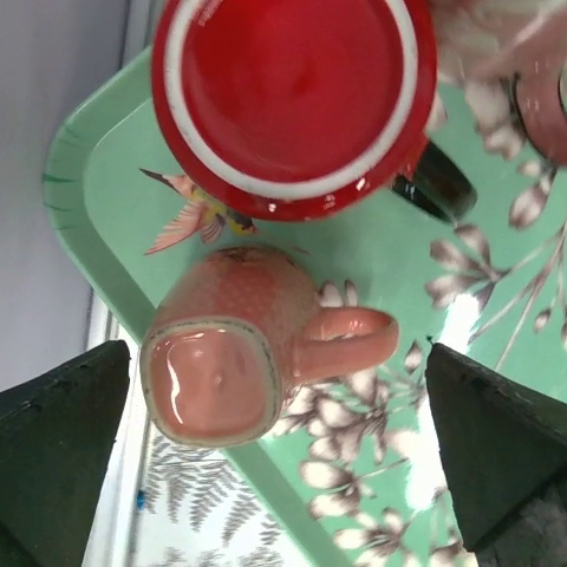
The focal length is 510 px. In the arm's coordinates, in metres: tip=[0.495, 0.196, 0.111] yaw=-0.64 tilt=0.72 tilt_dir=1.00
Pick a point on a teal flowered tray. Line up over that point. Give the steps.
Teal flowered tray: pixel (523, 286)
Where the gripper would land: (274, 348)
Error right in the image ≈ 0.108 m
Error up in the image ≈ 0.008 m
Image right, in the arm's axes = (cos(yaw), sin(yaw)) = (cos(-0.64), sin(-0.64)) = (0.802, -0.597)
Image up, in the arm's axes = (-sin(yaw), cos(yaw)) = (0.597, 0.802)
Move = error right × image right + error up × image up = 0.108 × (0.802, -0.597) + 0.008 × (0.597, 0.802) = (0.091, -0.058) m
New position = tip + move = (0.495, 0.196) + (0.091, -0.058) = (0.586, 0.138) m
Distance to move = √(0.091² + (-0.058)²) = 0.108 m
Already lined up (within 0.02 m)? 0.108 ≥ 0.02, so no
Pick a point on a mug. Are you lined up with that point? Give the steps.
Mug: pixel (246, 339)
Where the gripper would land: (274, 348)
Error right in the image ≈ -0.008 m
Error up in the image ≈ 0.004 m
Image right, in the arm's axes = (cos(yaw), sin(yaw)) = (cos(-0.64), sin(-0.64)) = (0.802, -0.597)
Image up, in the arm's axes = (-sin(yaw), cos(yaw)) = (0.597, 0.802)
Move = error right × image right + error up × image up = -0.008 × (0.802, -0.597) + 0.004 × (0.597, 0.802) = (-0.004, 0.008) m
New position = tip + move = (0.495, 0.196) + (-0.004, 0.008) = (0.491, 0.204) m
Distance to move = √((-0.004)² + 0.008²) = 0.009 m
Lined up (within 0.02 m)? 0.009 < 0.02, so yes
